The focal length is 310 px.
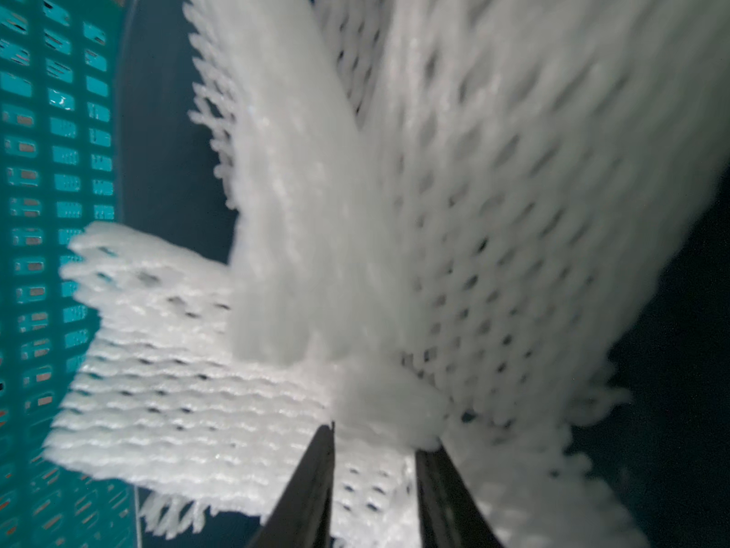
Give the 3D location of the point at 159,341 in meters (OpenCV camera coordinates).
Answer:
(-0.054, 0.016, 0.081)

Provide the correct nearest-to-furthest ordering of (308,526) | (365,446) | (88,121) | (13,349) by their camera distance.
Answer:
(308,526)
(365,446)
(13,349)
(88,121)

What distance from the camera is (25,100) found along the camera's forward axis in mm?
121

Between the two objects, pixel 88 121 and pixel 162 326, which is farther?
pixel 88 121

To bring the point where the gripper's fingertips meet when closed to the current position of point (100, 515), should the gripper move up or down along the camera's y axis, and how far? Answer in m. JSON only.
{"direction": "down", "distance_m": 0.066}

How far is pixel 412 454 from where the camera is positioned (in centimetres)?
8.4

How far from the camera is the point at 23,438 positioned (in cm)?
12.7

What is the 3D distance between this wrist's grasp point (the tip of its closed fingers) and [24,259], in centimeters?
15.1

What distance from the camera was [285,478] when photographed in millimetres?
90

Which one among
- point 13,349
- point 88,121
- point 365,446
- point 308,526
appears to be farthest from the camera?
point 88,121

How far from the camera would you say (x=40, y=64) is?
12.4 centimetres

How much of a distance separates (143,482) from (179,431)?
20 mm

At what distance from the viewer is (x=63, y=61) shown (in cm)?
13.2

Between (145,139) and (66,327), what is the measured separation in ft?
0.306

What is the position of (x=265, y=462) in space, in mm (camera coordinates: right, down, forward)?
(-28, 50, 88)

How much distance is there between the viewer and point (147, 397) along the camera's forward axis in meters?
0.087

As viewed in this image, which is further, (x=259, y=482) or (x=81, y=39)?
(x=81, y=39)

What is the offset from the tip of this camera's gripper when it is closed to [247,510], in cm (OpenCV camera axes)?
(-3.8, 2.1, 0.2)

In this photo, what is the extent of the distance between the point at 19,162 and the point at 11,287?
46 mm

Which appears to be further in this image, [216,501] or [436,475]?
[216,501]

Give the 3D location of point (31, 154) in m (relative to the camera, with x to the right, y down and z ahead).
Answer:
(-0.136, -0.045, 0.124)

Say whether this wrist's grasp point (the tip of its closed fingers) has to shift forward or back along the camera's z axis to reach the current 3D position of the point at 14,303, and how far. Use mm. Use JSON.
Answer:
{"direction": "forward", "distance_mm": 25}

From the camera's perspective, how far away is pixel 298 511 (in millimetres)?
63

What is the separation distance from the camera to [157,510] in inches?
4.00

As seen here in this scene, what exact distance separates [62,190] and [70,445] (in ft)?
0.346

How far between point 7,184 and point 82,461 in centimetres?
10.4

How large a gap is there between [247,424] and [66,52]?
169 mm
